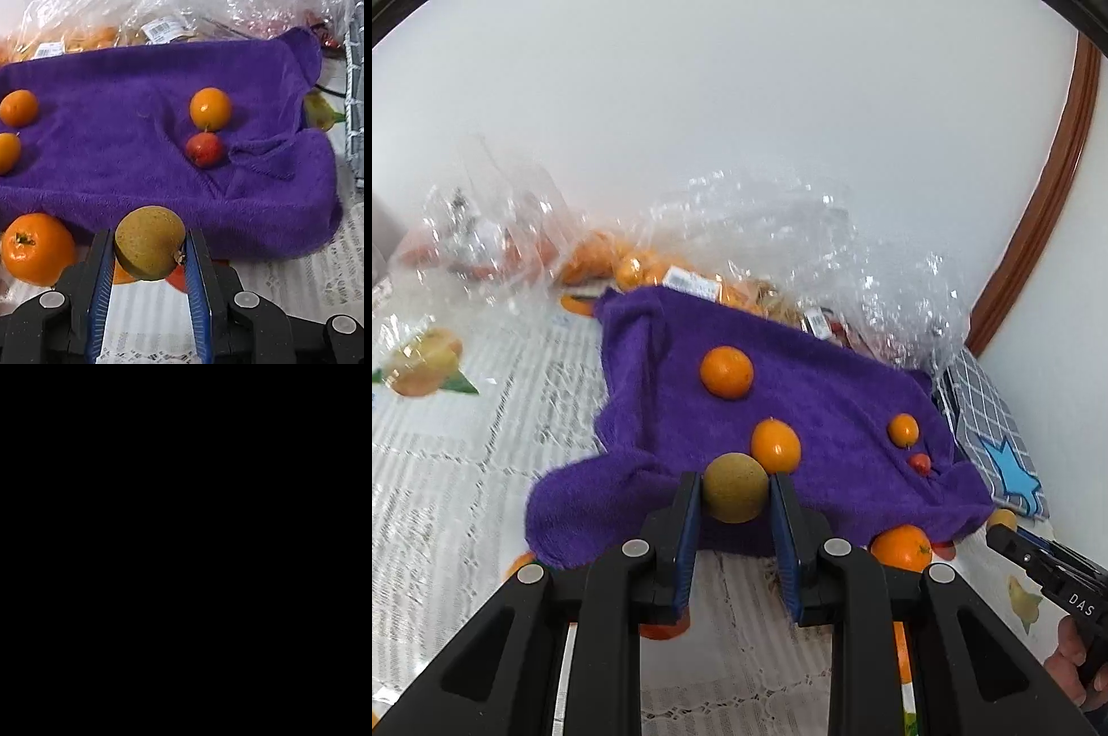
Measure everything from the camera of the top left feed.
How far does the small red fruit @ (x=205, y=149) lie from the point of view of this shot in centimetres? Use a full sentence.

From the look of it, the small red fruit @ (x=205, y=149) is 20.7 cm from the camera.

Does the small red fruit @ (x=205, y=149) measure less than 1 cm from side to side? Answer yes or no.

No

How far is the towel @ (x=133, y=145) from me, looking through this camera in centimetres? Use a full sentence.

Looking through the camera, the towel @ (x=133, y=145) is about 25.1 cm away.

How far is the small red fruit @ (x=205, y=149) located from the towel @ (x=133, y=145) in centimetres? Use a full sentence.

Between the small red fruit @ (x=205, y=149) and the towel @ (x=133, y=145), the distance is 6.6 cm.

